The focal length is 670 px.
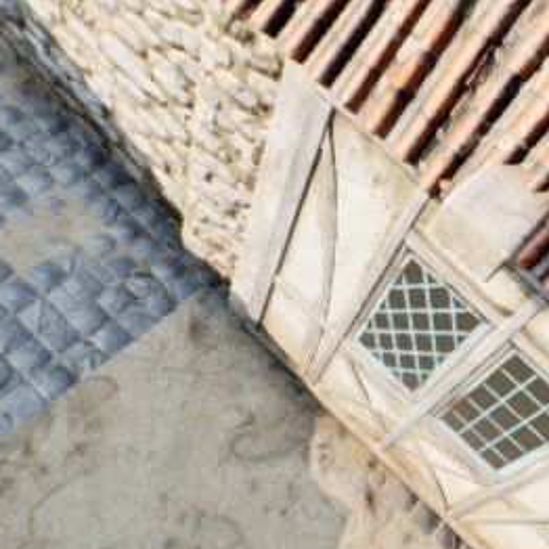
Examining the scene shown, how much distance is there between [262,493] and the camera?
5.22 meters

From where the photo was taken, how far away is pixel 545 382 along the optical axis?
3438mm

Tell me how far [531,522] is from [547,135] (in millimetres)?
2806

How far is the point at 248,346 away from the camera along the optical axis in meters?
5.81

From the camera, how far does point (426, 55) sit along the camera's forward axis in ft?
10.1

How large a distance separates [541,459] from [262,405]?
2408mm

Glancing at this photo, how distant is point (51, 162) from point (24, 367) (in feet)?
6.24

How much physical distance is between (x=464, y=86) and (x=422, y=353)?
1779mm

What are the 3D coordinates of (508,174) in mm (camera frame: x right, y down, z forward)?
(1087, -461, 2963)

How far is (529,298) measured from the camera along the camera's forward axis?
318cm

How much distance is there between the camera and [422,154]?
10.3 ft

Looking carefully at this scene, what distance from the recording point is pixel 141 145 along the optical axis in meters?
5.93

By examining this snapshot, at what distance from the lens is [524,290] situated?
3.16 metres

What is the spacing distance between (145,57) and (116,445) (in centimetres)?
280

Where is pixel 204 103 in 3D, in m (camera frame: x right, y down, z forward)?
(-0.40, -1.09, 4.58)

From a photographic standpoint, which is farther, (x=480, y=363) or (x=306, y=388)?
(x=306, y=388)

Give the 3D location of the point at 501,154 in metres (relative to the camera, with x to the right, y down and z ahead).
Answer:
(1.06, -0.56, 2.98)

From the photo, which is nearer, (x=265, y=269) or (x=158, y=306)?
(x=265, y=269)

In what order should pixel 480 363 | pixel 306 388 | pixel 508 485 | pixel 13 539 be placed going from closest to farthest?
pixel 480 363
pixel 508 485
pixel 13 539
pixel 306 388

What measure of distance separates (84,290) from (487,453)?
3.45m

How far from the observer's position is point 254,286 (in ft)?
17.2

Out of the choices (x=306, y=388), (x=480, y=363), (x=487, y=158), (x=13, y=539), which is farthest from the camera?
(x=306, y=388)

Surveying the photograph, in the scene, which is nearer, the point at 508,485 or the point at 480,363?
the point at 480,363
